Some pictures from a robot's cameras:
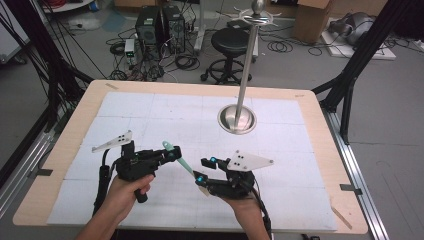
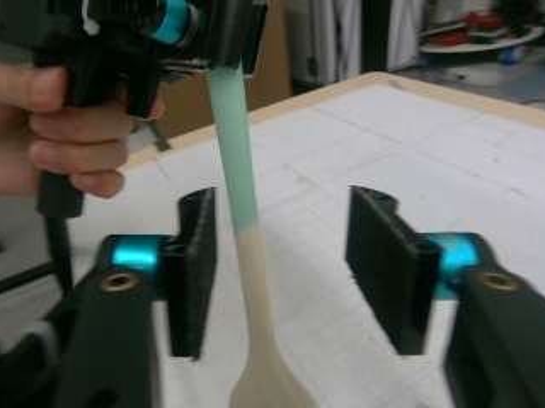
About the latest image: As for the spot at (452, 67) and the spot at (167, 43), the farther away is the spot at (452, 67).
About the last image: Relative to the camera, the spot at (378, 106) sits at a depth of 55 centimetres.
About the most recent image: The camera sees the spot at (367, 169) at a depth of 40 centimetres.
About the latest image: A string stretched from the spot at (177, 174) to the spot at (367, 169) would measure 22 centimetres.
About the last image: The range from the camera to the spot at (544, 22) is 270 centimetres.
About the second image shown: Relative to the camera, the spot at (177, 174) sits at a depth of 45 centimetres.
